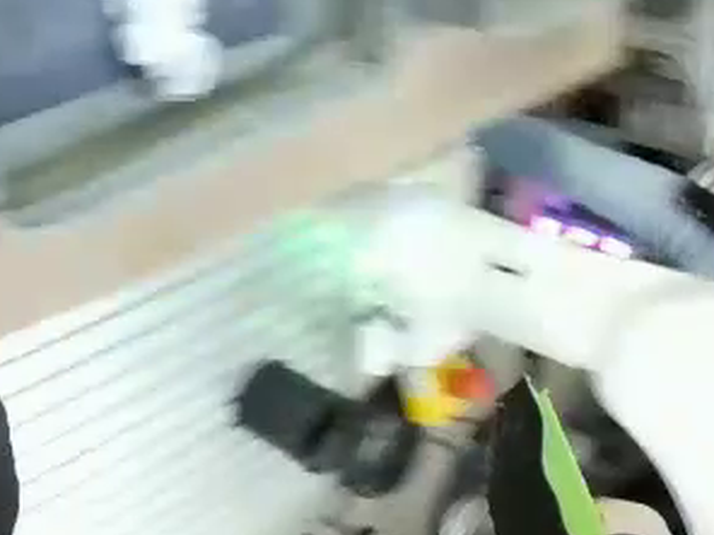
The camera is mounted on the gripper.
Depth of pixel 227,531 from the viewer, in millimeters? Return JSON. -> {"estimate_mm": 928}
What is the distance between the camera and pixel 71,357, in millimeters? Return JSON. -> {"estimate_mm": 677}
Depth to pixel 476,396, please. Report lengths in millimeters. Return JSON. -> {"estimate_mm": 1022}
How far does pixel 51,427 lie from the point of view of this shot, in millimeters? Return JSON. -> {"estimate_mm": 685}
